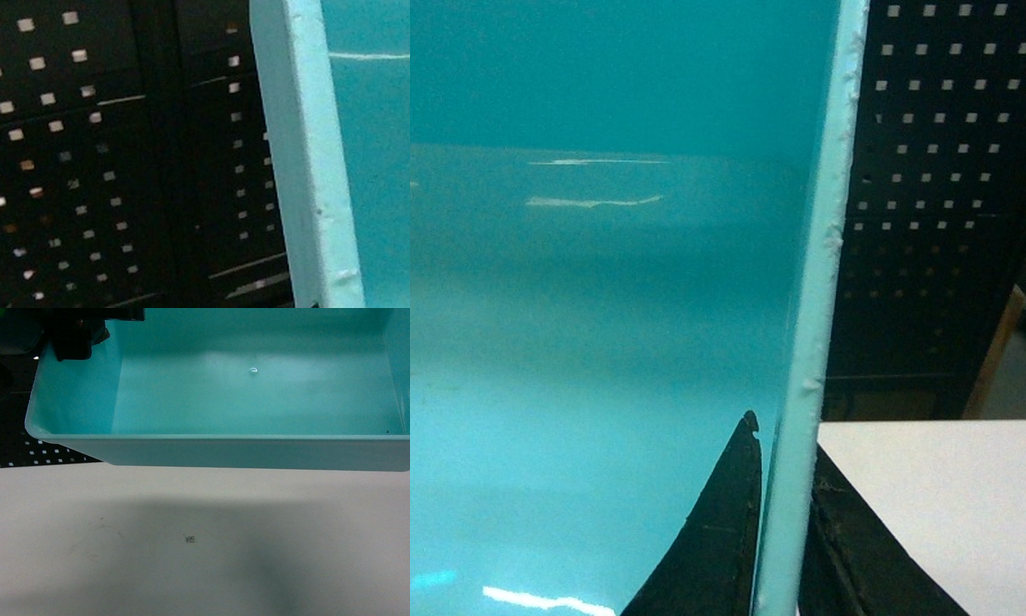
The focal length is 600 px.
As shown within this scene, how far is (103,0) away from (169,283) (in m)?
0.330

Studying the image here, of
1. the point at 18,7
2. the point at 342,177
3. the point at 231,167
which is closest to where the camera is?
the point at 342,177

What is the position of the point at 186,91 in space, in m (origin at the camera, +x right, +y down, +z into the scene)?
(-0.018, -0.065, 0.652)

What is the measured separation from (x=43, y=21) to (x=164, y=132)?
0.581 feet

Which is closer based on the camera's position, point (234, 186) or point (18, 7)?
point (18, 7)

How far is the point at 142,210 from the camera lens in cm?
68.8

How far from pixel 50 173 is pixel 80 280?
120mm

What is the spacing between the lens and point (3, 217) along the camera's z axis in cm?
63.1

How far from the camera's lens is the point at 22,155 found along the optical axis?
2.079ft

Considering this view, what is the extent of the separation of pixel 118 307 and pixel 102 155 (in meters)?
0.220

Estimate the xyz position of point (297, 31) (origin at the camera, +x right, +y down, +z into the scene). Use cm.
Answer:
(1.0, -1.3, 6.5)

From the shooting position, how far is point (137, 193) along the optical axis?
685 mm

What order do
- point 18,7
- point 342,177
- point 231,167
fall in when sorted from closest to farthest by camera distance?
point 342,177
point 18,7
point 231,167

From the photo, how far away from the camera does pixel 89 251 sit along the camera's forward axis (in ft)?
2.169

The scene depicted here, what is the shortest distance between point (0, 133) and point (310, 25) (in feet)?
1.941

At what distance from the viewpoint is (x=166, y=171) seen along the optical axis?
27.07 inches

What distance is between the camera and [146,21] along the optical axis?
0.588m

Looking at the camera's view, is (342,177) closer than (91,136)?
Yes

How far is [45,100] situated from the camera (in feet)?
1.998

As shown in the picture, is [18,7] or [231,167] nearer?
[18,7]

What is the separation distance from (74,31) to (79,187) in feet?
0.573

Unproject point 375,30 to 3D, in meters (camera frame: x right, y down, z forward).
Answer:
(0.048, -0.035, 0.168)

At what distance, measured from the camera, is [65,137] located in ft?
2.104
